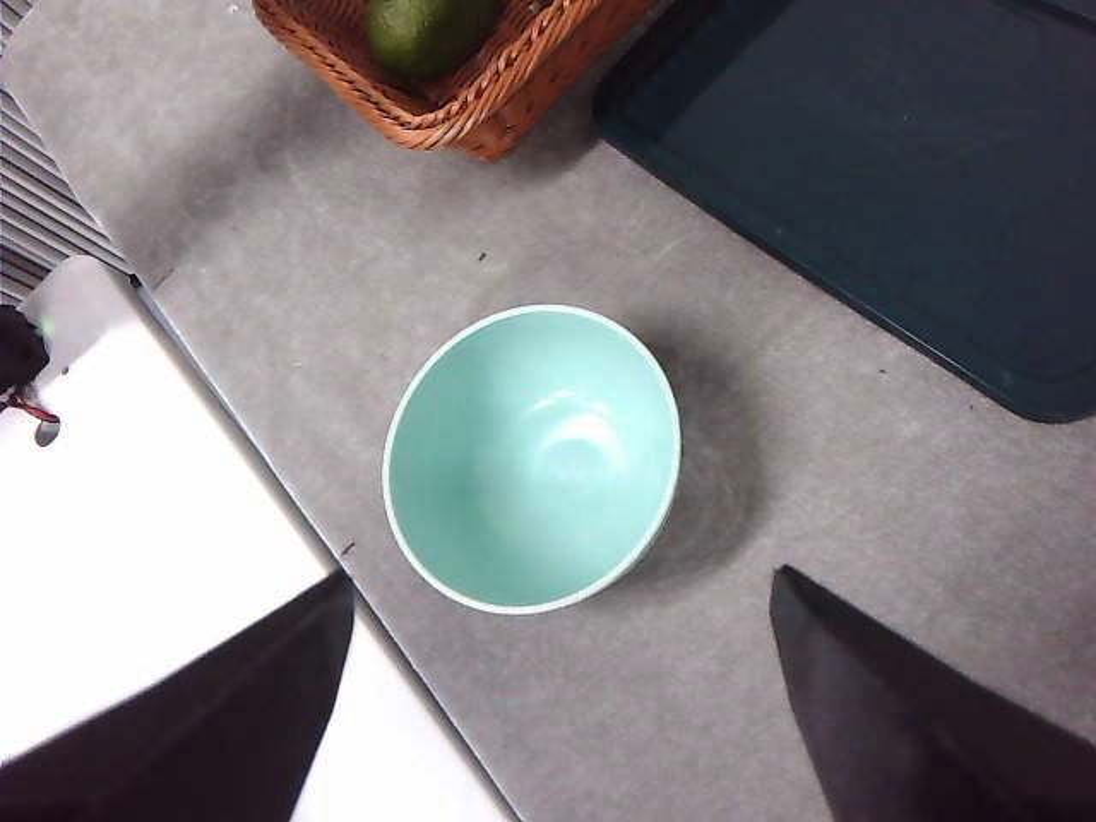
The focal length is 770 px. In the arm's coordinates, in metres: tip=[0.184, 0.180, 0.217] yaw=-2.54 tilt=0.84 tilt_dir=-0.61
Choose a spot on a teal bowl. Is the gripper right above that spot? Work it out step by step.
Teal bowl: at (533, 456)
Spot straight below the gripper: (748, 677)
Gap right in the image: about -0.087 m
Gap up in the image: about 0.096 m
Image right, in the arm's axes = (cos(yaw), sin(yaw)) = (cos(-2.54), sin(-2.54)) = (-0.824, -0.566)
Image up, in the arm's axes = (-sin(yaw), cos(yaw)) = (0.566, -0.824)
Move = gap right * image right + gap up * image up = -0.087 * (-0.824, -0.566) + 0.096 * (0.566, -0.824) = (0.126, -0.030) m
New position = tip + move = (0.184, 0.180) + (0.126, -0.030) = (0.310, 0.150) m
Length of the move = sqrt(0.126^2 + (-0.030)^2) = 0.130 m
Lined up (within 0.02 m)? 0.130 >= 0.02, so no
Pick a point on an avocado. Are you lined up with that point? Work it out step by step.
Avocado: at (427, 31)
Spot straight below the gripper: (748, 677)
Gap right in the image: about -0.134 m
Gap up in the image: about 0.325 m
Image right, in the arm's axes = (cos(yaw), sin(yaw)) = (cos(-2.54), sin(-2.54)) = (-0.824, -0.566)
Image up, in the arm's axes = (-sin(yaw), cos(yaw)) = (0.566, -0.824)
Move = gap right * image right + gap up * image up = -0.134 * (-0.824, -0.566) + 0.325 * (0.566, -0.824) = (0.294, -0.192) m
New position = tip + move = (0.184, 0.180) + (0.294, -0.192) = (0.478, -0.012) m
Length of the move = sqrt(0.294^2 + (-0.192)^2) = 0.351 m
Lined up (within 0.02 m)? 0.351 >= 0.02, so no
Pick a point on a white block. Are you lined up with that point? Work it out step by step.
White block: at (154, 495)
Spot straight below the gripper: (748, 677)
Gap right in the image: about -0.306 m
Gap up in the image: about 0.096 m
Image right, in the arm's axes = (cos(yaw), sin(yaw)) = (cos(-2.54), sin(-2.54)) = (-0.824, -0.566)
Image up, in the arm's axes = (-sin(yaw), cos(yaw)) = (0.566, -0.824)
Move = gap right * image right + gap up * image up = -0.306 * (-0.824, -0.566) + 0.096 * (0.566, -0.824) = (0.306, 0.094) m
New position = tip + move = (0.184, 0.180) + (0.306, 0.094) = (0.490, 0.274) m
Length of the move = sqrt(0.306^2 + 0.094^2) = 0.320 m
Lined up (within 0.02 m)? 0.320 >= 0.02, so no
